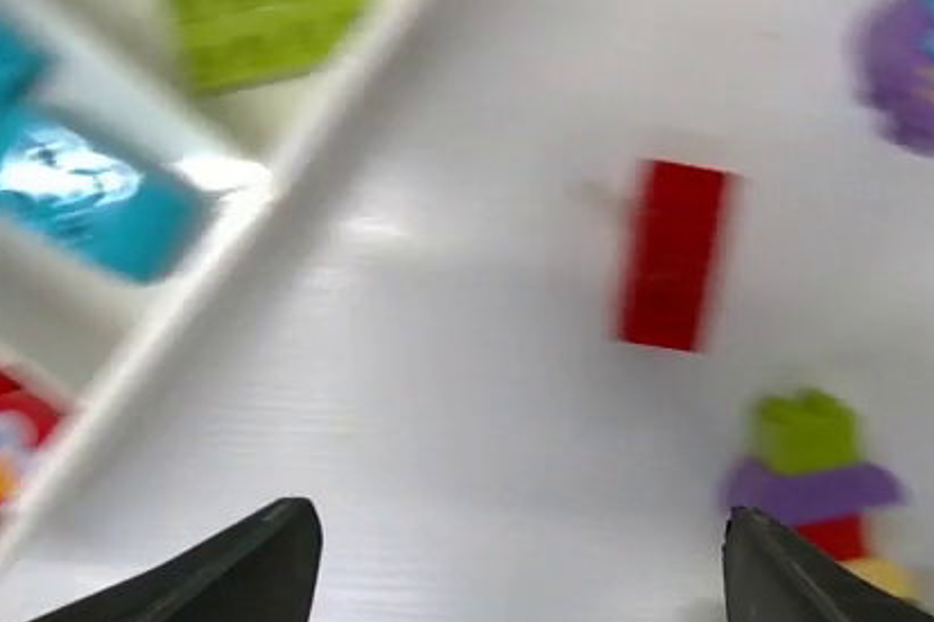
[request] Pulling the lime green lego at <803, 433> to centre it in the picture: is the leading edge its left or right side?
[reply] Left.
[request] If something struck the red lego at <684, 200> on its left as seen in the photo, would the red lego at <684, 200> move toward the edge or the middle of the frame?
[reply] The edge.
